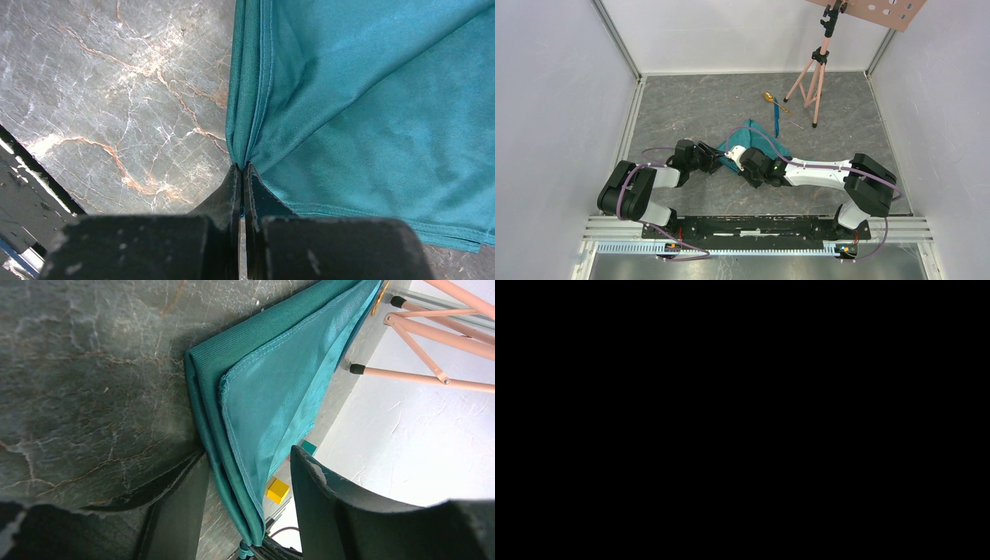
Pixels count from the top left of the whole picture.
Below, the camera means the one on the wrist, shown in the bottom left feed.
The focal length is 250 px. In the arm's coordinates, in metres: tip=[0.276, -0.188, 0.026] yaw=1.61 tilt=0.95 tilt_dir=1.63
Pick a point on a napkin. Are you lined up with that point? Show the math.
Napkin: pixel (274, 385)
Spot straight below the gripper: (241, 448)
Error right in the image ≈ 0.043 m
Error up in the image ≈ 0.016 m
Image right, in the arm's axes = (cos(yaw), sin(yaw)) = (cos(1.61), sin(1.61)) = (-0.039, 0.999)
Image up, in the arm's axes = (-sin(yaw), cos(yaw)) = (-0.999, -0.039)
Move = error right * image right + error up * image up = 0.043 * (-0.039, 0.999) + 0.016 * (-0.999, -0.039) = (-0.018, 0.042) m
Target = tip + move = (0.276, -0.188) + (-0.018, 0.042) = (0.258, -0.146) m
Length of the move = sqrt((-0.018)^2 + 0.042^2) = 0.046 m
Lined up (within 0.02 m)? 0.046 >= 0.02, so no
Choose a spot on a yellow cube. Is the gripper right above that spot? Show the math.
Yellow cube: pixel (278, 490)
Spot straight below the gripper: (241, 448)
Error right in the image ≈ 0.100 m
Error up in the image ≈ -0.249 m
Image right, in the arm's axes = (cos(yaw), sin(yaw)) = (cos(1.61), sin(1.61)) = (-0.039, 0.999)
Image up, in the arm's axes = (-sin(yaw), cos(yaw)) = (-0.999, -0.039)
Move = error right * image right + error up * image up = 0.100 * (-0.039, 0.999) + (-0.249) * (-0.999, -0.039) = (0.245, 0.110) m
Target = tip + move = (0.276, -0.188) + (0.245, 0.110) = (0.521, -0.078) m
Length of the move = sqrt(0.245^2 + 0.110^2) = 0.269 m
Lined up (within 0.02 m)? 0.269 >= 0.02, so no
